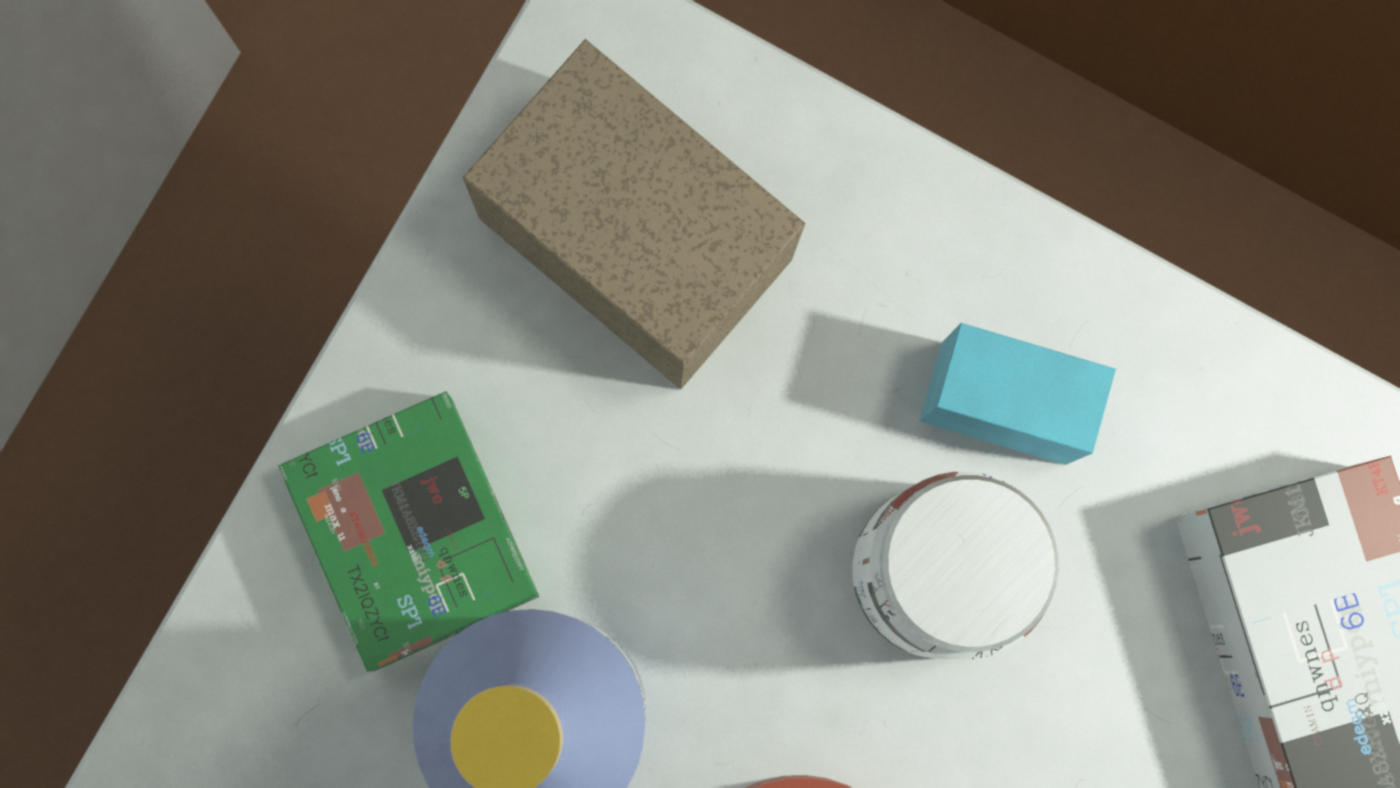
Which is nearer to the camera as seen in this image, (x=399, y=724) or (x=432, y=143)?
(x=399, y=724)

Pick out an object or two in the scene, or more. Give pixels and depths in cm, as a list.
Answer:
- box (408, 531): 87.0 cm

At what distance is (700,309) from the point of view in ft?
2.71

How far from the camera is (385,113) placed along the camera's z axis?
177.4cm

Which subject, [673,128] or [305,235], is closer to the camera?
[673,128]

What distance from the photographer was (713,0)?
1791 millimetres

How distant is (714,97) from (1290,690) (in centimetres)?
34.0

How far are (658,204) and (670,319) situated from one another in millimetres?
45

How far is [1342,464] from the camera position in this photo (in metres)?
0.91

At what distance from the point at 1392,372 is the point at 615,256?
3.667ft

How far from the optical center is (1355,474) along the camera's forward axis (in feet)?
2.80

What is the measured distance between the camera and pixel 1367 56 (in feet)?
4.80

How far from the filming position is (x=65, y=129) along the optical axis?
1.51 meters

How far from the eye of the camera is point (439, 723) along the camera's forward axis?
678 mm

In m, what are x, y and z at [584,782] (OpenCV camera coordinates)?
(-0.036, 0.122, 0.674)

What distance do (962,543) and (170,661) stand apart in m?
0.33

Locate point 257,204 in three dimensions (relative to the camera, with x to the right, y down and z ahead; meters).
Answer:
(-0.362, -0.155, 1.763)
